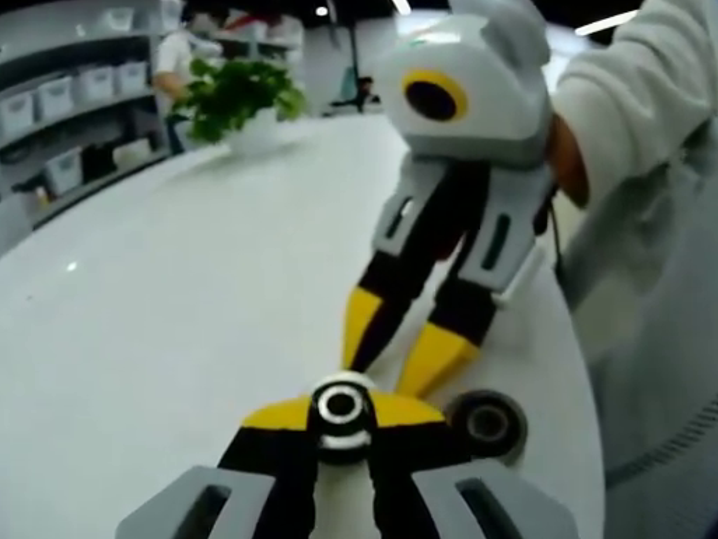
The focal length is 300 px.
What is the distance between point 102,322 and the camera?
0.618 feet

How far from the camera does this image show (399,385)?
0.122 m

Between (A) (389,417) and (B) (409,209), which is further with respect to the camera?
(B) (409,209)

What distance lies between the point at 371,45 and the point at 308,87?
1.352 meters

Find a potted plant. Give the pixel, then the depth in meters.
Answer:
[231,91], 0.566 meters

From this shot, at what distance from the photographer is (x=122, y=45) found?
3.956 feet

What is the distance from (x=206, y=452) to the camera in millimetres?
113

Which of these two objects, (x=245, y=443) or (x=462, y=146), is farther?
(x=462, y=146)

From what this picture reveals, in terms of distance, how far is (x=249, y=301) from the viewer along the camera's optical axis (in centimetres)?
21.5

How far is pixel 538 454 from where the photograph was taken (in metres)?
0.104

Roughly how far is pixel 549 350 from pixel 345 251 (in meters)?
0.190

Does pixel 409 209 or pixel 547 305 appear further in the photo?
pixel 547 305

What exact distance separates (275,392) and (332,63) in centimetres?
534.0

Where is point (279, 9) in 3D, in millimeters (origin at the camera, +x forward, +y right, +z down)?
(3175, -1133, -4047)

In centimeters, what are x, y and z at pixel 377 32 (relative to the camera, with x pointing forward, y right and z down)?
(387.6, 41.0, -398.8)

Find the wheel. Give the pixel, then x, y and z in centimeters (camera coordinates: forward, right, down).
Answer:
[343,406], at (12.3, -0.6, 6.1)

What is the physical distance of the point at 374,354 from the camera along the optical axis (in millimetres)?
148

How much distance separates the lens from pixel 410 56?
9.3 cm

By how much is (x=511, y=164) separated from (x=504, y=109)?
0.031 m
